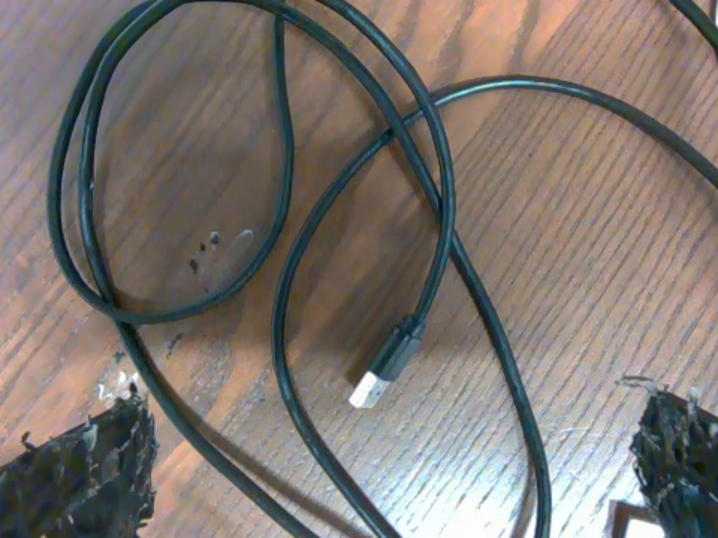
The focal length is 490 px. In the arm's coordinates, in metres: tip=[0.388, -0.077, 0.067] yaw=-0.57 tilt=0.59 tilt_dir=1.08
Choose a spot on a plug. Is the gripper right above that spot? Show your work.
Plug: at (401, 345)
Going straight down, the gripper lands at: (398, 401)
Gap right in the picture ~ 0.002 m
Gap up in the picture ~ 0.019 m
Picture right, in the arm's axes = (cos(yaw), sin(yaw)) = (cos(-0.57), sin(-0.57)) = (0.842, -0.540)
Picture up, in the arm's axes = (-sin(yaw), cos(yaw)) = (0.540, 0.842)
Move = gap right * picture right + gap up * picture up = 0.002 * (0.842, -0.540) + 0.019 * (0.540, 0.842) = (0.012, 0.015) m
Target = tip + move = (0.388, -0.077) + (0.012, 0.015) = (0.400, -0.062) m
Length of the move = sqrt(0.012**2 + 0.015**2) = 0.019 m
Lined up (within 0.02 m)? 0.019 < 0.02, so yes
